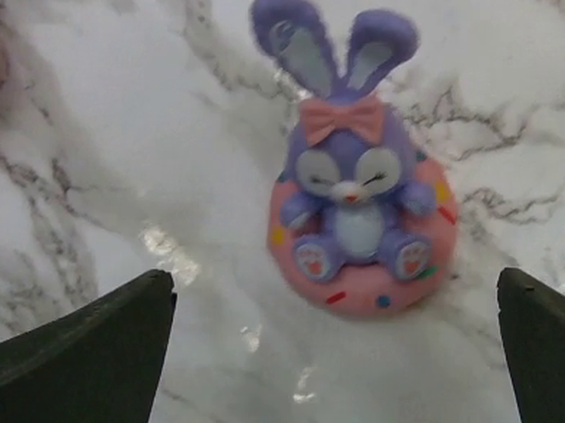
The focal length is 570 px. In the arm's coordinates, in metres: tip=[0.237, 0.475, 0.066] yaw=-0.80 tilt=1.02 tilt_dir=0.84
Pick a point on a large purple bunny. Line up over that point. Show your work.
Large purple bunny: at (349, 147)
Where the gripper would land: (345, 284)
Offset right in the picture ~ 0.004 m
Offset up in the picture ~ 0.036 m
Picture right, in the arm's axes = (cos(yaw), sin(yaw)) = (cos(-0.80), sin(-0.80)) = (0.697, -0.717)
Picture up, in the arm's axes = (-sin(yaw), cos(yaw)) = (0.717, 0.697)
Move = offset right * picture right + offset up * picture up = 0.004 * (0.697, -0.717) + 0.036 * (0.717, 0.697) = (0.029, 0.022) m
New position = tip + move = (0.237, 0.475) + (0.029, 0.022) = (0.266, 0.497) m
Distance to move = sqrt(0.029**2 + 0.022**2) = 0.036 m
Lined up to begin with (within 0.02 m)? 0.036 >= 0.02, so no
